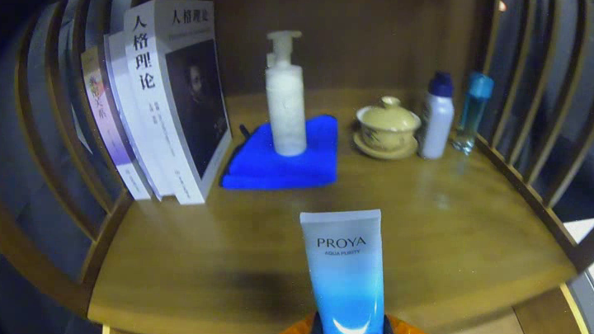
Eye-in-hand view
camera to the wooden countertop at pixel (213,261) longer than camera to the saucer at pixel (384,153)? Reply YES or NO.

NO

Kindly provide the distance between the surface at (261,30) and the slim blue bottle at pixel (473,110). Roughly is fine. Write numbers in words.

thirty-two centimetres

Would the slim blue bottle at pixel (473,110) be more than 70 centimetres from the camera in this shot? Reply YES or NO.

NO

